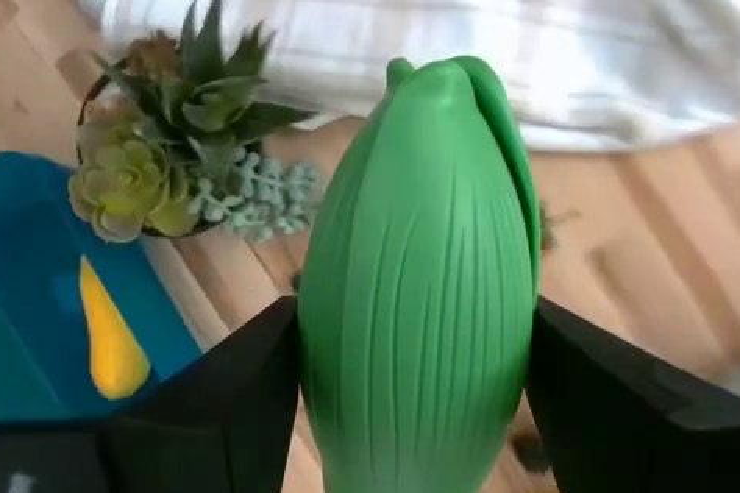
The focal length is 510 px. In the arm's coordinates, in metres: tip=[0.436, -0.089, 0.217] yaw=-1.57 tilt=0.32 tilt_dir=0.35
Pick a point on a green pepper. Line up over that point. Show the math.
Green pepper: at (420, 278)
Going straight down, the gripper lands at: (417, 320)
Error right in the image ≈ 0.001 m
Error up in the image ≈ 0.013 m
Image right, in the arm's axes = (cos(yaw), sin(yaw)) = (cos(-1.57), sin(-1.57)) = (0.001, -1.000)
Image up, in the arm's axes = (-sin(yaw), cos(yaw)) = (1.000, 0.001)
Move = error right · image right + error up · image up = 0.001 · (0.001, -1.000) + 0.013 · (1.000, 0.001) = (0.013, -0.001) m
New position = tip + move = (0.436, -0.089) + (0.013, -0.001) = (0.449, -0.090) m
Length of the move = √(0.013² + (-0.001)²) = 0.013 m
Already lined up (within 0.02 m)? 0.013 < 0.02, so yes
